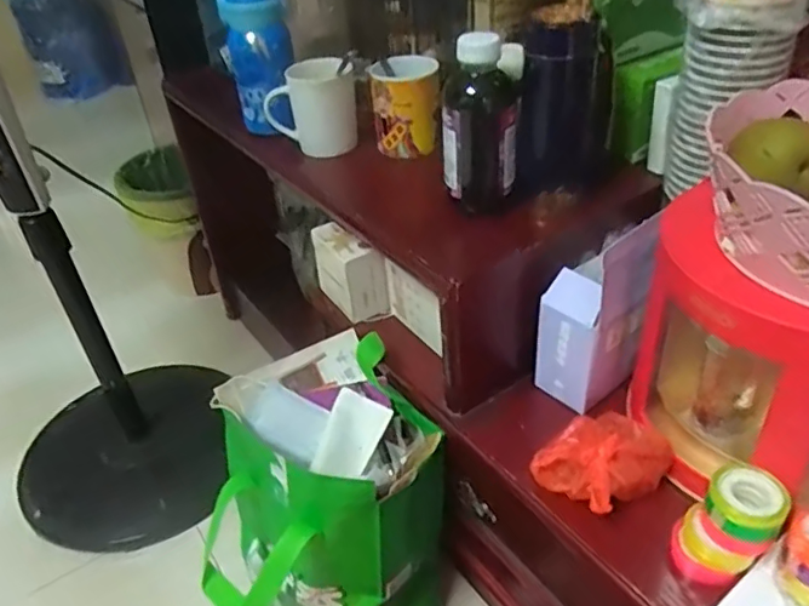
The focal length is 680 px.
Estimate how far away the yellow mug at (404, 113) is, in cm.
82.2
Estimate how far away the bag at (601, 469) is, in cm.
61.4
